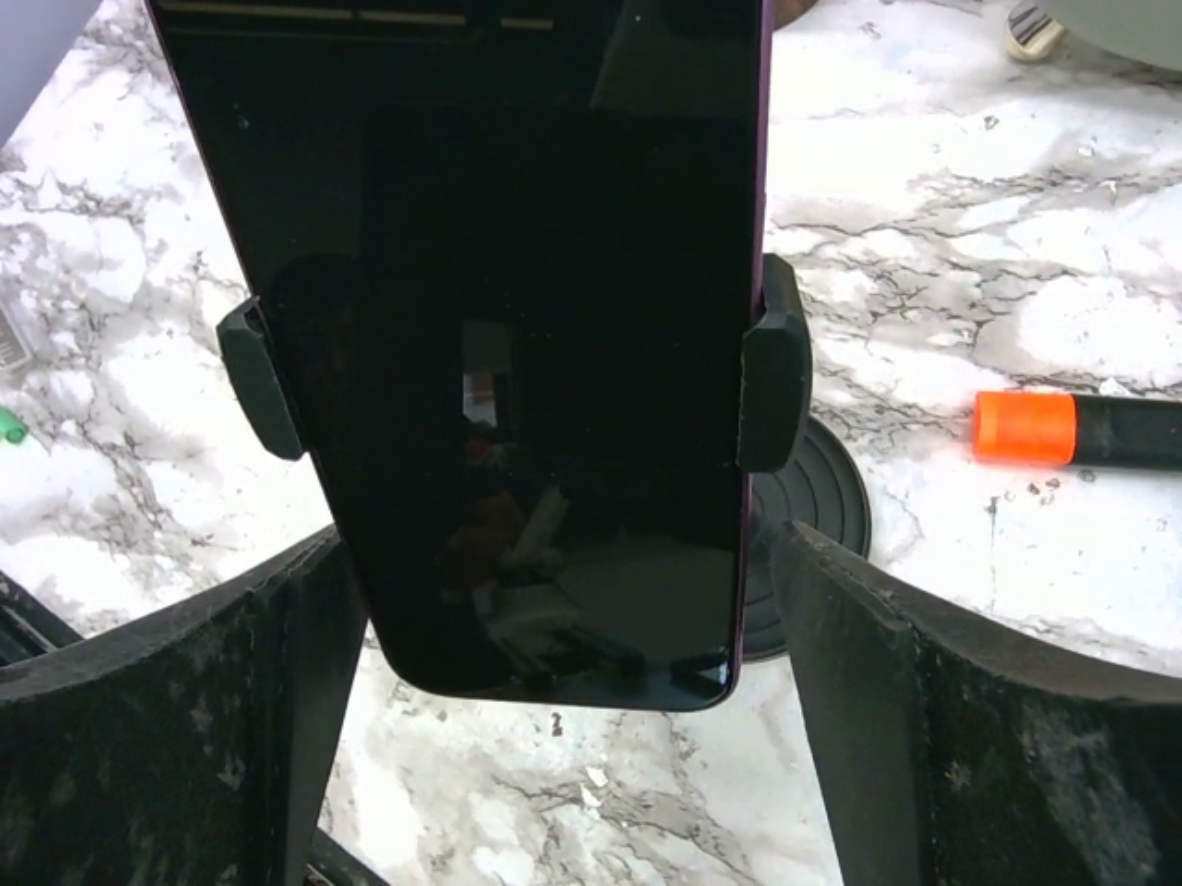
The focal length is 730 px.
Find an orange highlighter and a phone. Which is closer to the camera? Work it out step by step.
Orange highlighter: pixel (1020, 425), depth ≈ 27.0 cm
Phone: pixel (494, 203), depth ≈ 8.9 cm
Depths: 8.9 < 27.0
Closer: phone
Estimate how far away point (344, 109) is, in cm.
8.4
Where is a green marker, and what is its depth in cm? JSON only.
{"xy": [13, 429], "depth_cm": 44.7}
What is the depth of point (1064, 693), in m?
0.062
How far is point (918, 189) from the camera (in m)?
0.325
